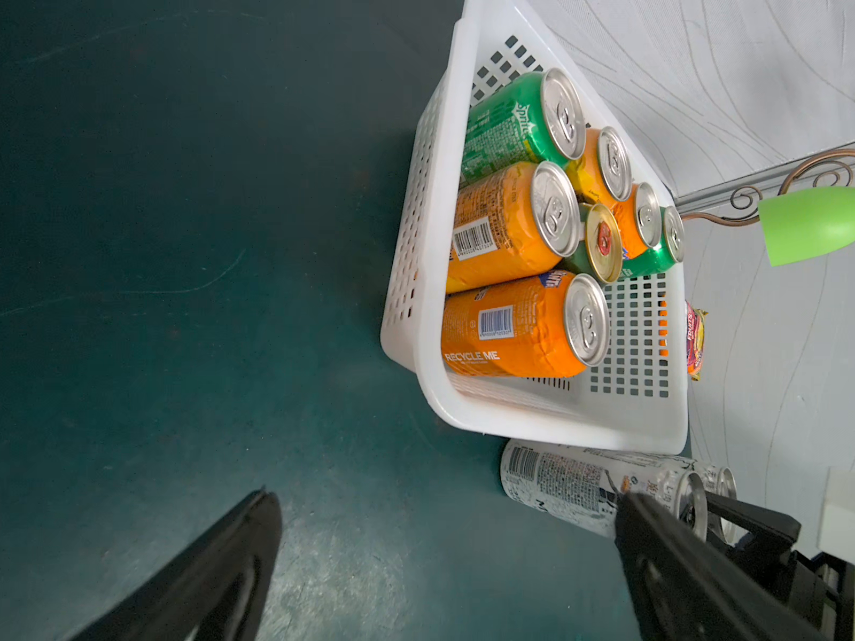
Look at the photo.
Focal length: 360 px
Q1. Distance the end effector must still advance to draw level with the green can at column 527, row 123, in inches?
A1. 7.1 in

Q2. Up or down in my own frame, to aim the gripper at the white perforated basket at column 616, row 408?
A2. down

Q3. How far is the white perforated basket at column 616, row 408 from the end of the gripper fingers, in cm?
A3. 35.0 cm

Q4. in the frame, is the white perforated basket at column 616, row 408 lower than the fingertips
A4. no

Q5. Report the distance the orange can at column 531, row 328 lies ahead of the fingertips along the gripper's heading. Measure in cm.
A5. 12.4 cm

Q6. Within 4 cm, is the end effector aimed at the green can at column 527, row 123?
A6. no

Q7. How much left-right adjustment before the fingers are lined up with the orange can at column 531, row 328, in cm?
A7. 4.9 cm right

